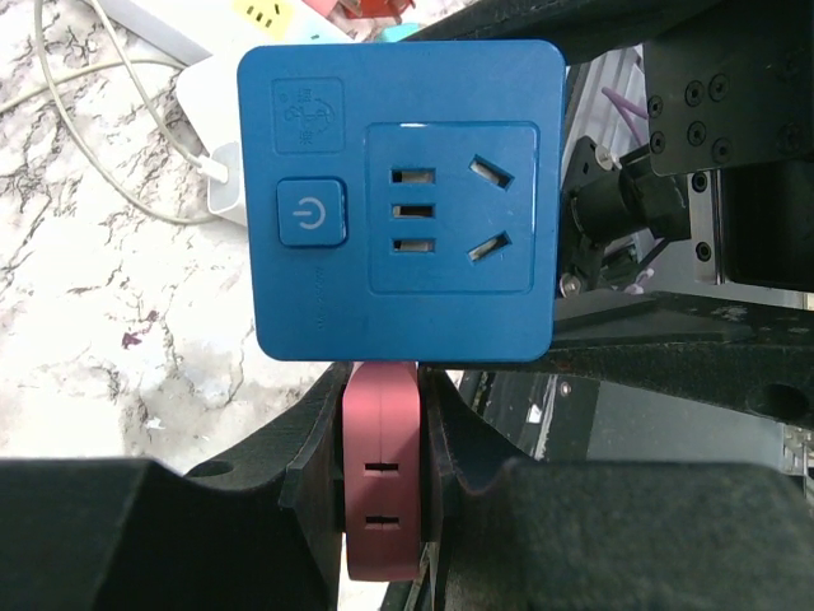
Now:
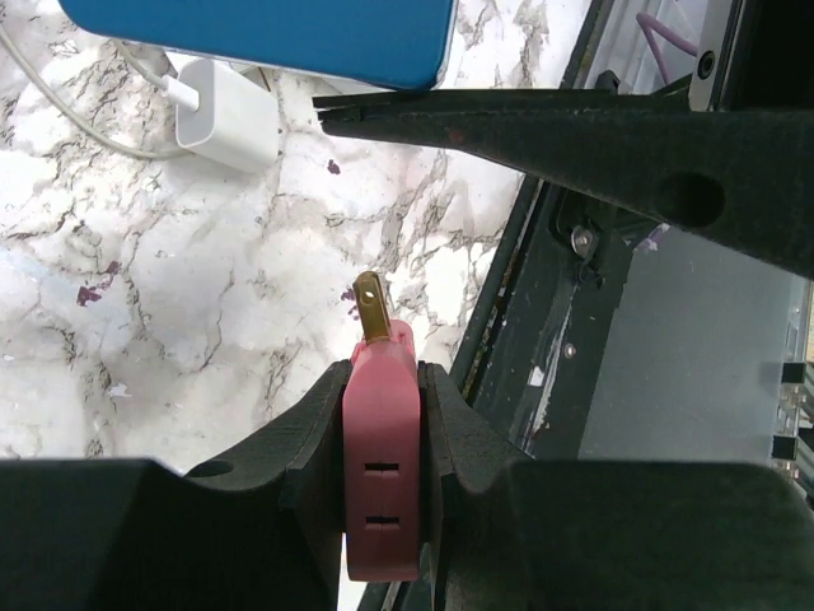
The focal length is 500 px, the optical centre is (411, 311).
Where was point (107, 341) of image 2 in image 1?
[145, 380]
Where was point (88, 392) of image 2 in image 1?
[128, 425]
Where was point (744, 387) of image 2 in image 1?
[745, 425]
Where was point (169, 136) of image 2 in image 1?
[201, 205]
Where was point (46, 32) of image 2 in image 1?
[106, 126]
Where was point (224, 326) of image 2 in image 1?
[246, 366]
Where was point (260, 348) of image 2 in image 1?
[277, 386]
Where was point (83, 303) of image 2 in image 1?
[126, 347]
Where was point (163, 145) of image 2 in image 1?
[196, 213]
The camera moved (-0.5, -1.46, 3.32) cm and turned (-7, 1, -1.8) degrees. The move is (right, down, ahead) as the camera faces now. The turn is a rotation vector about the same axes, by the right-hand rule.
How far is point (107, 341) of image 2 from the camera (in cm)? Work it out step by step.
Same point in image 1: (145, 380)
Lens distortion: small
With the camera's turn undone = (145, 380) rotated by (7, -1, 1.8) degrees = (135, 310)
Disparity in y = 310 − 341 = -31 px
Pixels from centre = 310 − 311 = -1 px
Depth = (focal length × move down − pixels from centre × move ahead) ÷ disparity = (500 × (-1.46) − (-1) × 3.32) ÷ (-31) = (-730 − (-3.32)) ÷ (-31) = -726.68 ÷ (-31) = 23.4 cm
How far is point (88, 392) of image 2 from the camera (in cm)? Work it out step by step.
Same point in image 1: (128, 425)
Lens distortion: small
With the camera's turn undone = (128, 425) rotated by (7, -1, 1.8) degrees = (119, 354)
Disparity in y = 354 − 392 = -38 px
Pixels from centre = 354 − 311 = 43 px
Depth = (focal length × move down − pixels from centre × move ahead) ÷ disparity = (500 × (-1.46) − 43 × 3.32) ÷ (-38) = (-730 − 142.76) ÷ (-38) = -872.76 ÷ (-38) = 23.0 cm
